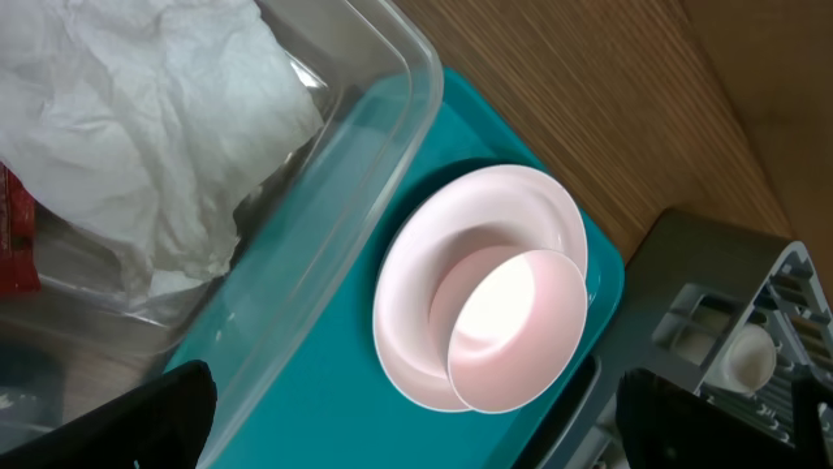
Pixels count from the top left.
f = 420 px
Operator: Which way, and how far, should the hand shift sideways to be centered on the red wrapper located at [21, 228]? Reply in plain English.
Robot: Relative to the jaws, the side-to-side position of the red wrapper located at [21, 228] is 15.4 cm left.
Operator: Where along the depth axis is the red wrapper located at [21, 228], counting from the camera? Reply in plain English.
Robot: From the lens, the red wrapper located at [21, 228] is about 16.3 cm away.
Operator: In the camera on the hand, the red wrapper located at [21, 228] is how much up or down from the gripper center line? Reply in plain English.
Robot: In the end effector frame, the vertical misalignment between the approach axis and the red wrapper located at [21, 228] is 0.3 cm up.
